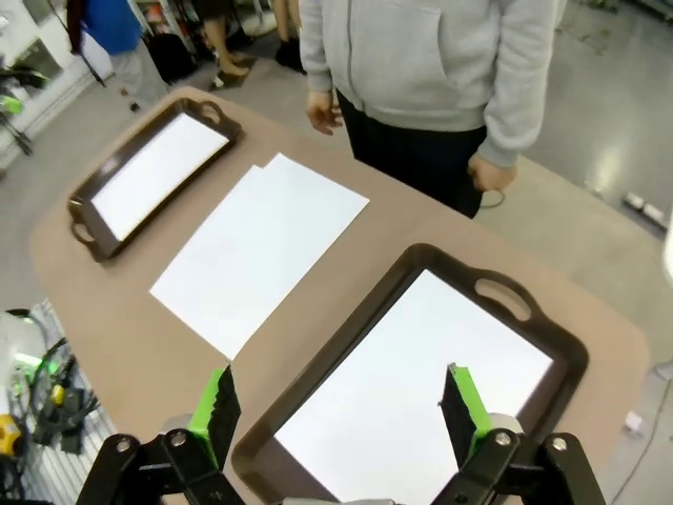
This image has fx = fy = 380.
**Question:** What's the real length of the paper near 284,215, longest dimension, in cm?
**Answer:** approximately 32.5cm

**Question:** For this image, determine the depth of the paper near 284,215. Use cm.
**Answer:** approximately 60.7cm

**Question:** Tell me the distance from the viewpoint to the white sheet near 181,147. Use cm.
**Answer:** approximately 74.0cm

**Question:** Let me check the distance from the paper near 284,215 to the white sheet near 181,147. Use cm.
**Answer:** approximately 33.1cm

